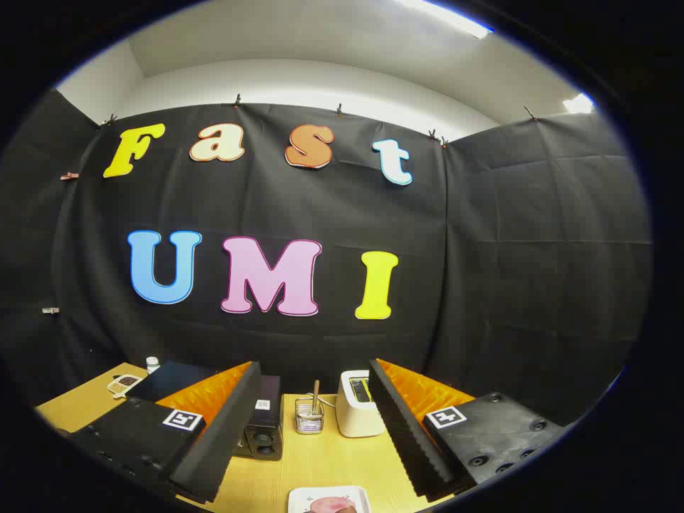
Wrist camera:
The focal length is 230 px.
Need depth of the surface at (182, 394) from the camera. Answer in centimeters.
It's 7.2 cm away.
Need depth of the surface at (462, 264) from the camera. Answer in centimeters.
I'd say 90.6 cm.
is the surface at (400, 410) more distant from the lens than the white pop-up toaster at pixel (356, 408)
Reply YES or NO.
NO
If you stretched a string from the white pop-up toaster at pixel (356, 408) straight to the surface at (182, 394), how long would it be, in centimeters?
About 52.6 cm.
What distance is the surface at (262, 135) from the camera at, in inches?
About 30.1 in from the camera.
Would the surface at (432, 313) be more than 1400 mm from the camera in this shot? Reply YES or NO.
NO
